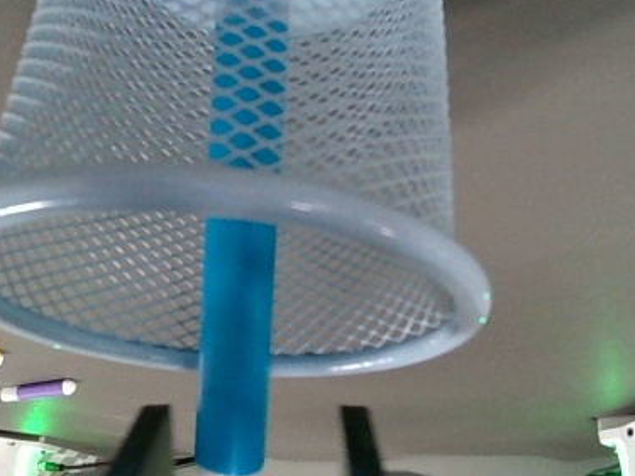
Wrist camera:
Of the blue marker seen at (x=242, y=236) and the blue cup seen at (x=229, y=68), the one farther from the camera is the blue marker.
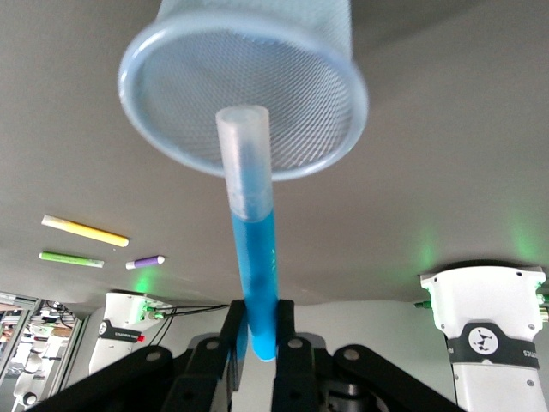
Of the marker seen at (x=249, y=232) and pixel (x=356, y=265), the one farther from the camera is pixel (x=356, y=265).
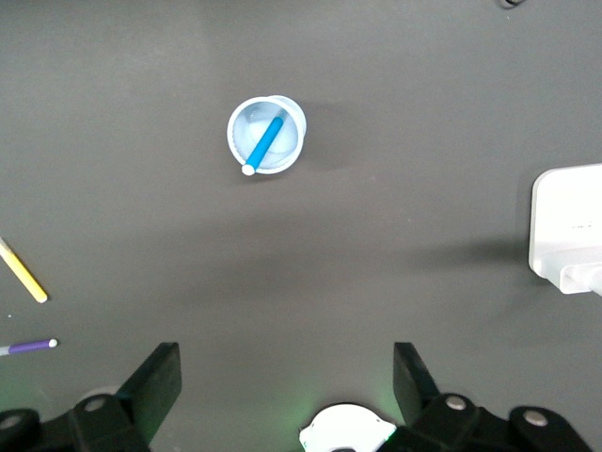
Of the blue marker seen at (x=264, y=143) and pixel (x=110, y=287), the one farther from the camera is pixel (x=110, y=287).
